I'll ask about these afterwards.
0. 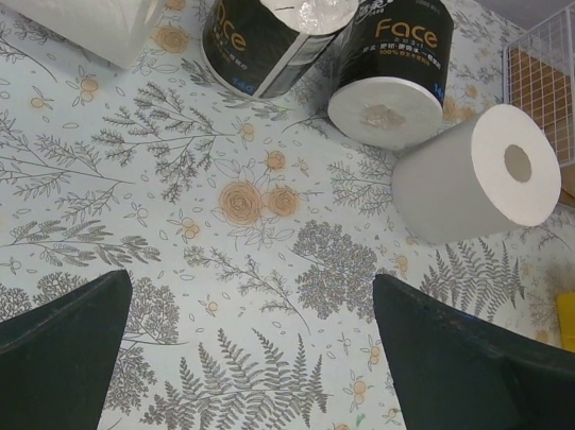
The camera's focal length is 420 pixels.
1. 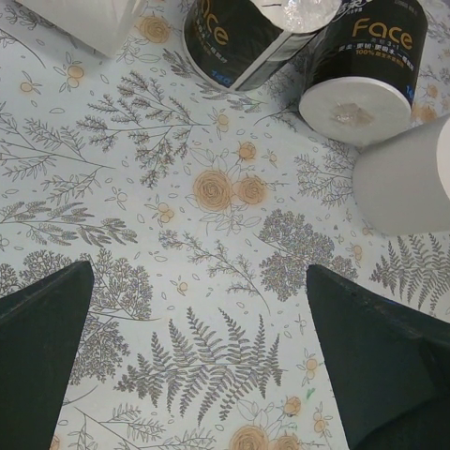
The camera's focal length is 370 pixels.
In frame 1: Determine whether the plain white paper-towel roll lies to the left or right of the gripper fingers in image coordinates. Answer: Right
